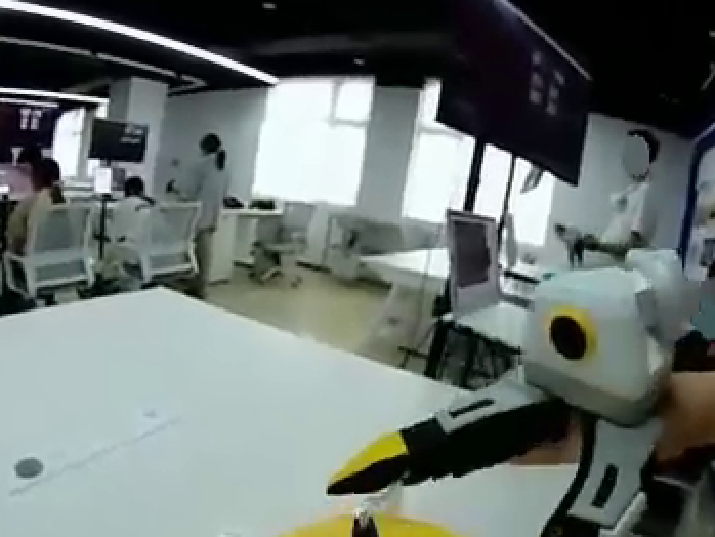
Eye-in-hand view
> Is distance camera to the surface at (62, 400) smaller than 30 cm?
No
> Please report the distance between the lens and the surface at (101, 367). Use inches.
Maybe 26.5 in.
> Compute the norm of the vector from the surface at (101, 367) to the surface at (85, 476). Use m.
About 0.314 m apart.
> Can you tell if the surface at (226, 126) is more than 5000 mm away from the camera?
Yes
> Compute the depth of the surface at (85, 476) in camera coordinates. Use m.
It's roughly 0.398 m from the lens.
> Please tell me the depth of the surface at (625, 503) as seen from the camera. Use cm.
Looks like 13.9 cm.
